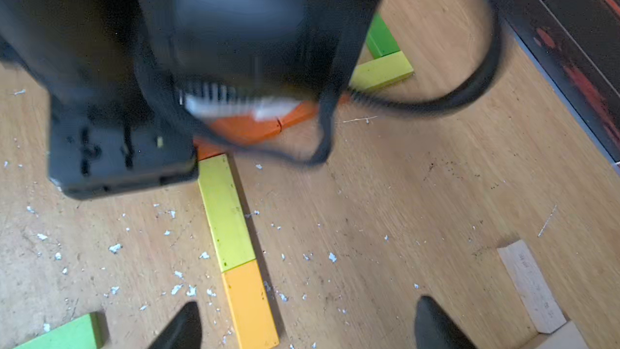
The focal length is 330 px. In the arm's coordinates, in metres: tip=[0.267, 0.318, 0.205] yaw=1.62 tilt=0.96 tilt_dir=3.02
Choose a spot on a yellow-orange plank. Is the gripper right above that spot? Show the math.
Yellow-orange plank: pixel (250, 315)
Where the gripper would land: (245, 313)
Gap right in the image ≈ 0.004 m
Gap up in the image ≈ -0.001 m
Image right, in the arm's axes = (cos(yaw), sin(yaw)) = (cos(1.62), sin(1.62)) = (-0.049, 0.999)
Image up, in the arm's axes = (-sin(yaw), cos(yaw)) = (-0.999, -0.049)
Move = gap right · image right + gap up · image up = 0.004 · (-0.049, 0.999) + (-0.001) · (-0.999, -0.049) = (0.001, 0.004) m
Target = tip + move = (0.267, 0.318) + (0.001, 0.004) = (0.268, 0.322) m
Length of the move = √(0.001² + 0.004²) = 0.004 m
Lined up (within 0.02 m)? 0.004 < 0.02, so yes
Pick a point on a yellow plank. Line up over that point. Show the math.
Yellow plank: pixel (227, 214)
Where the gripper would land: (245, 313)
Gap right in the image ≈ -0.022 m
Gap up in the image ≈ 0.070 m
Image right, in the arm's axes = (cos(yaw), sin(yaw)) = (cos(1.62), sin(1.62)) = (-0.049, 0.999)
Image up, in the arm's axes = (-sin(yaw), cos(yaw)) = (-0.999, -0.049)
Move = gap right · image right + gap up · image up = -0.022 · (-0.049, 0.999) + 0.070 · (-0.999, -0.049) = (-0.069, -0.025) m
Target = tip + move = (0.267, 0.318) + (-0.069, -0.025) = (0.198, 0.293) m
Length of the move = √((-0.069)² + (-0.025)²) = 0.073 m
Lined up before the move (within 0.02 m)? 0.073 ≥ 0.02, so no
